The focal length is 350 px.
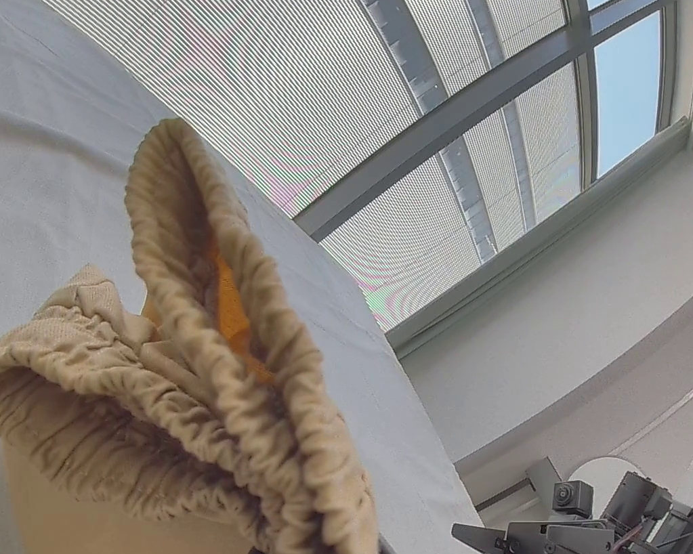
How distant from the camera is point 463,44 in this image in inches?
50.97

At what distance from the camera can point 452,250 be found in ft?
6.502

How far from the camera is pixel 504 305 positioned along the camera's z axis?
2084 millimetres

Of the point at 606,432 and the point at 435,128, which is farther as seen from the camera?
the point at 606,432

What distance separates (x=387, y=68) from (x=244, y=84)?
53.2cm

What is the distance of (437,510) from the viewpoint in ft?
2.051

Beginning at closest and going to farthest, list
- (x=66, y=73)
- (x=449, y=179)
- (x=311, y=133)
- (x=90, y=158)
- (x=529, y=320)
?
1. (x=90, y=158)
2. (x=66, y=73)
3. (x=311, y=133)
4. (x=449, y=179)
5. (x=529, y=320)

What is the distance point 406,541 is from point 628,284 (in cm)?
211.1

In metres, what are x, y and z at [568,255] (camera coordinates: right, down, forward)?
(1.375, -0.172, 2.018)

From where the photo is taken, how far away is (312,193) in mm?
1499

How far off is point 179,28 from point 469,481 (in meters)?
2.877

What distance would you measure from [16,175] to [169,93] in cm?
89.6

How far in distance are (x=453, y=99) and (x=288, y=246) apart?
103.2 centimetres

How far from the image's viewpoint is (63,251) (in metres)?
0.257

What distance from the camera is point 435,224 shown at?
1.803 meters

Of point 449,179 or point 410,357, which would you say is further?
point 410,357

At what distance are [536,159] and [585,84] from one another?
50.0 centimetres

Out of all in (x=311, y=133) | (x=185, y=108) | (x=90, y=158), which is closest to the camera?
(x=90, y=158)

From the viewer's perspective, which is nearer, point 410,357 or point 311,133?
point 311,133

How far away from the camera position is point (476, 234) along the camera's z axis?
198.2 centimetres

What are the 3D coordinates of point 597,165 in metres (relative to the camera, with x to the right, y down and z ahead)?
(1.647, -0.783, 2.054)

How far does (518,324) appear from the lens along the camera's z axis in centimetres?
199.8

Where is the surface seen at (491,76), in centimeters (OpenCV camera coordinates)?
(63.3, -88.9, 141.7)
